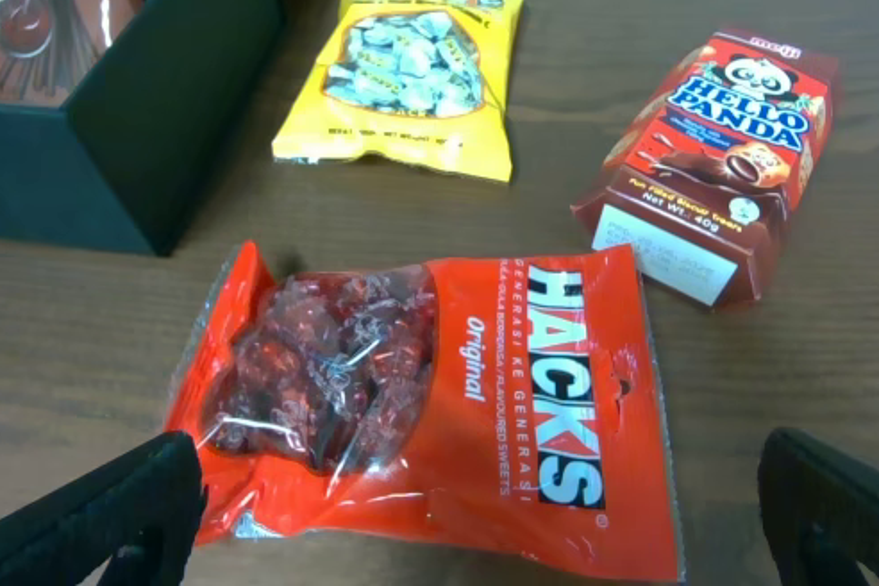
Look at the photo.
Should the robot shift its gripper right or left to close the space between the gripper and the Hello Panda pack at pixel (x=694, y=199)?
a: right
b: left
a
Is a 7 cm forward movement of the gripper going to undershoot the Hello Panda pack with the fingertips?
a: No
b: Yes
b
